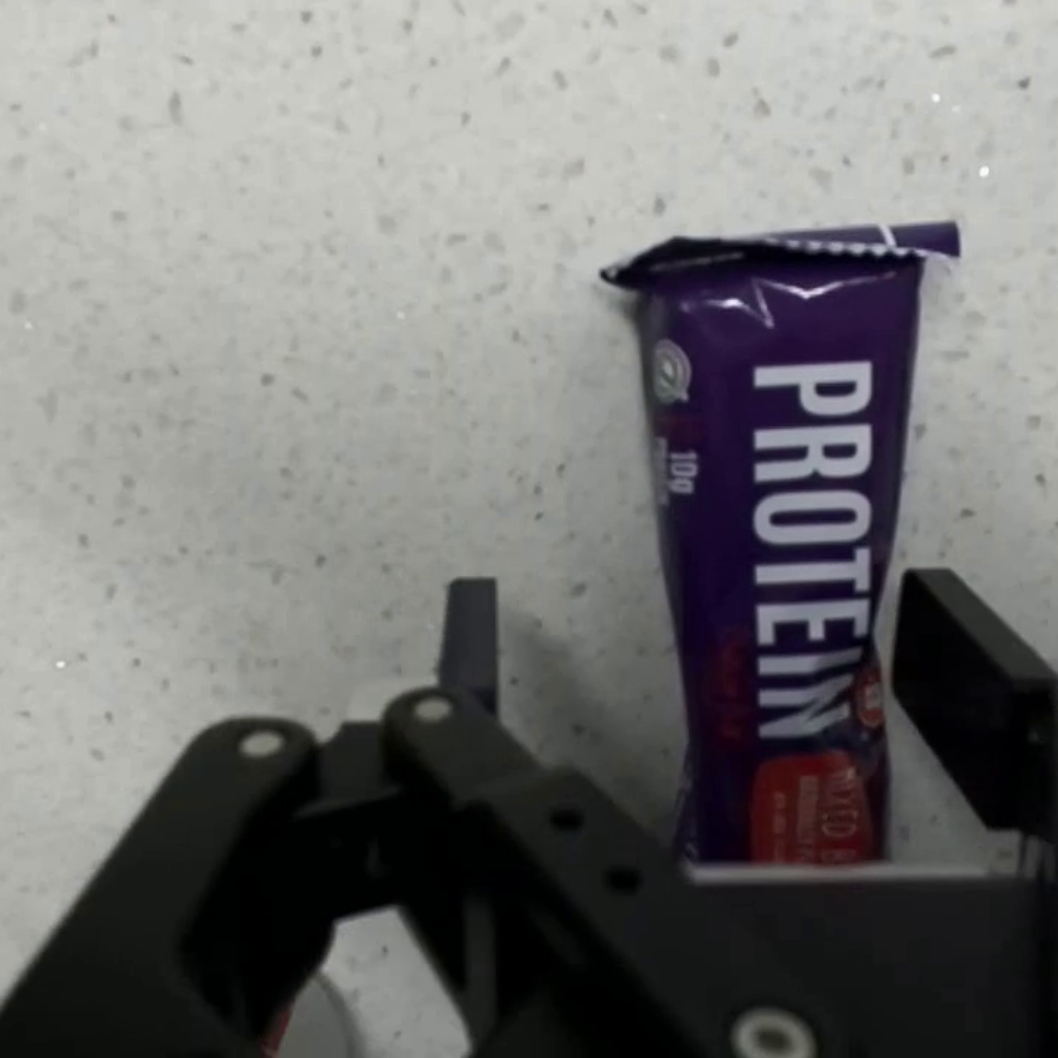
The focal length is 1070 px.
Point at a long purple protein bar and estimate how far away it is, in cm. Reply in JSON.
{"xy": [779, 313], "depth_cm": 15.2}
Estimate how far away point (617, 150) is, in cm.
16.3
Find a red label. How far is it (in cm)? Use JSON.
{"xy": [811, 825], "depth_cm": 16.7}
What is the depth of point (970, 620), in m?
0.145
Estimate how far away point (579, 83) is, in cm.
16.1
